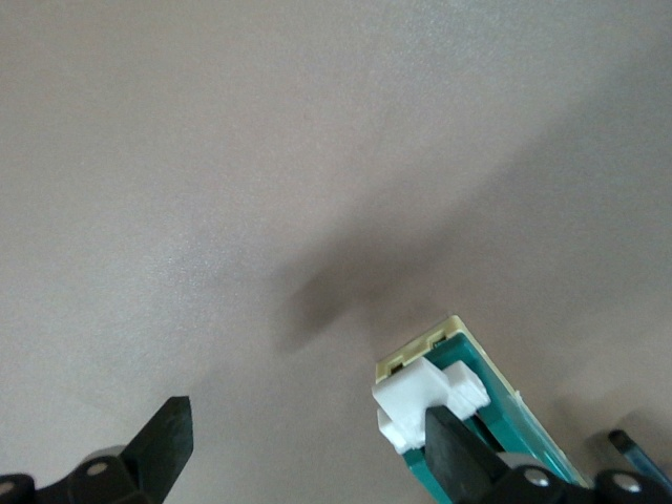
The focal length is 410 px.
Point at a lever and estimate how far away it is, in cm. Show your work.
Position in the image: (425, 399)
Edges: (379, 428), (471, 370)
Apparent size = √((471 - 379)² + (428 - 370)²) = 109 px
Physical size ≈ 4.1 cm
Depth = focal length × physical size / apparent size = 410 × 4.1 / 109 = 15.4 cm
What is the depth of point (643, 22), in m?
0.142
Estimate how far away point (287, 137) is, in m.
0.165
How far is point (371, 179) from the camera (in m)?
0.166
